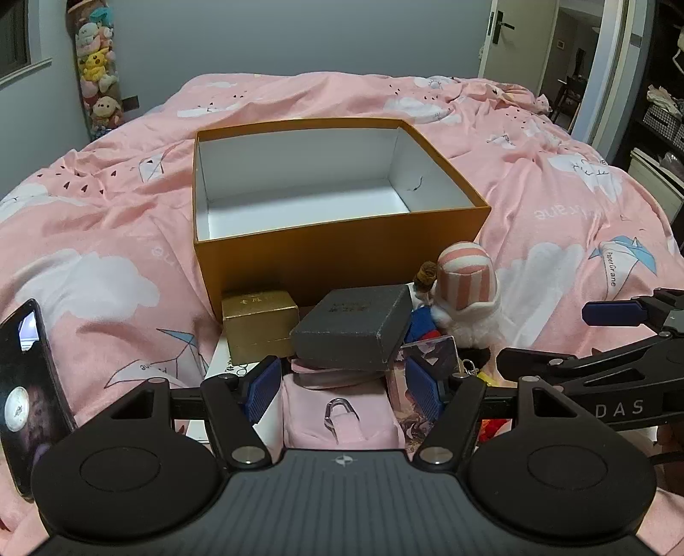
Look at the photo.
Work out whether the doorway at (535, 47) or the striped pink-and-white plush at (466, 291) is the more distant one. The doorway is further.
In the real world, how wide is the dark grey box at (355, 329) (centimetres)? My estimate is 10.0cm.
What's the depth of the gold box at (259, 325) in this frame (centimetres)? 25.6cm or so.
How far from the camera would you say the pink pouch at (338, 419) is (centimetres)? That's 25.3cm.
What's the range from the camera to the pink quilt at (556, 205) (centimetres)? The camera is 33.0cm from the pink quilt at (556, 205).
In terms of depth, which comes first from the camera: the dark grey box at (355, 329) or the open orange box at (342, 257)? The dark grey box.
